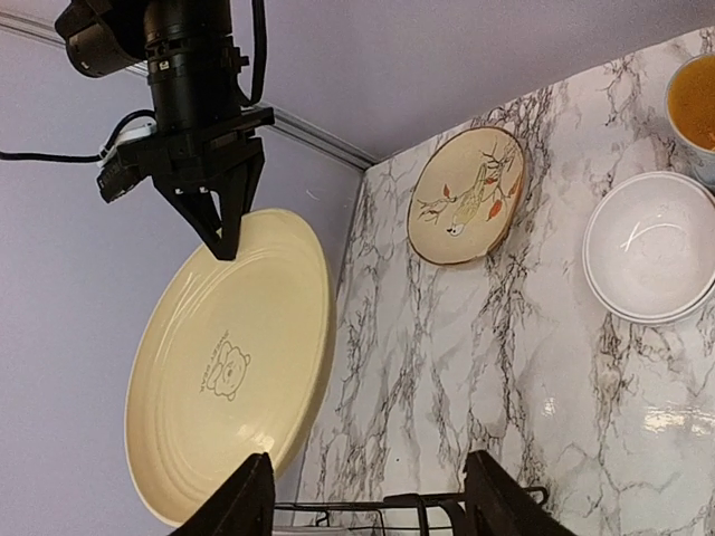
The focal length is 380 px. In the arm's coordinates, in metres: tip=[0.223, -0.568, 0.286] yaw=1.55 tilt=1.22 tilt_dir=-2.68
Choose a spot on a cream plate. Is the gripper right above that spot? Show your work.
Cream plate: pixel (229, 357)
Spot straight below the gripper: (635, 445)
Error right in the image ≈ -0.133 m
Error up in the image ≈ 0.071 m
Image right, in the arm's axes = (cos(yaw), sin(yaw)) = (cos(1.55), sin(1.55)) = (0.021, 1.000)
Image up, in the arm's axes = (-sin(yaw), cos(yaw)) = (-1.000, 0.021)
Move = error right × image right + error up × image up = -0.133 × (0.021, 1.000) + 0.071 × (-1.000, 0.021) = (-0.074, -0.132) m
Goal = tip + move = (0.223, -0.568) + (-0.074, -0.132) = (0.149, -0.700) m
Length of the move = √((-0.074)² + (-0.132)²) = 0.151 m
Lined up (within 0.02 m)? 0.151 ≥ 0.02, so no
